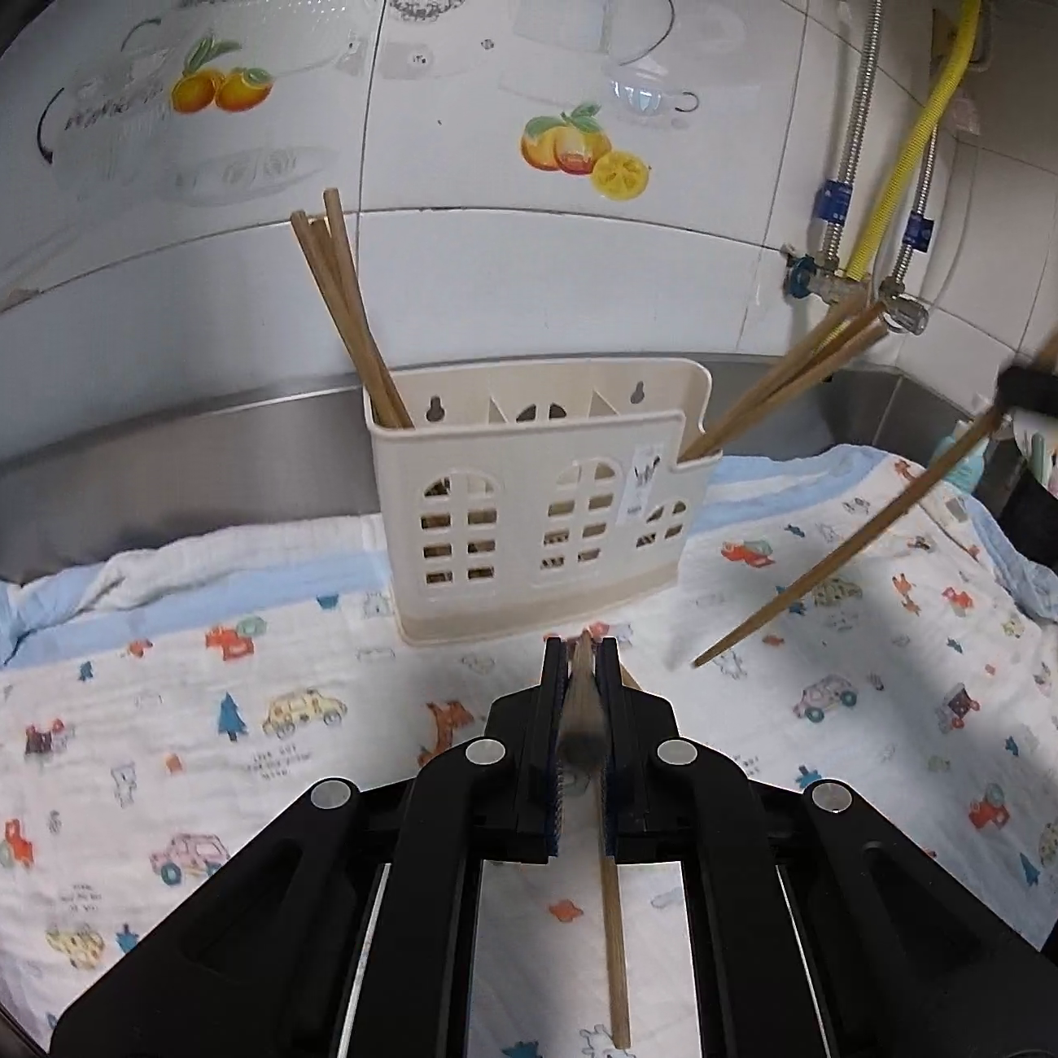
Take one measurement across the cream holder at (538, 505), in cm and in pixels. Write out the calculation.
Actual size ≈ 15.7 cm
Edge pixels: (532, 361), (562, 624)
Size in the image = √((562 - 532)² + (624 - 361)²) = 265 px
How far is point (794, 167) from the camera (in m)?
0.331
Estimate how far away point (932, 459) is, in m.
0.510
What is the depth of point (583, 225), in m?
0.306
